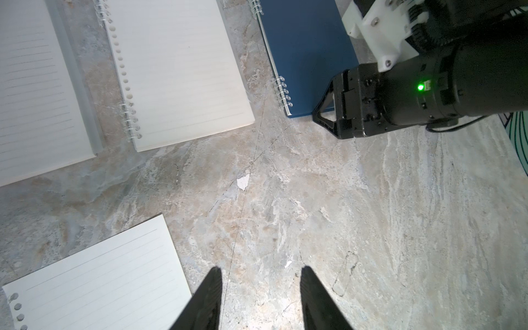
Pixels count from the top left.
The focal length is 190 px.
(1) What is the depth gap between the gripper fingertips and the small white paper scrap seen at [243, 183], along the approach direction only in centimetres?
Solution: about 14.3 centimeters
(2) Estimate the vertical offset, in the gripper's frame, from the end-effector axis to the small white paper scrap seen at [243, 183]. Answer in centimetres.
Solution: 3.7 centimeters down
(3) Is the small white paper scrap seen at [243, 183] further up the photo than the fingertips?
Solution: yes
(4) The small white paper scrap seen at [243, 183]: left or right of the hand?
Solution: left
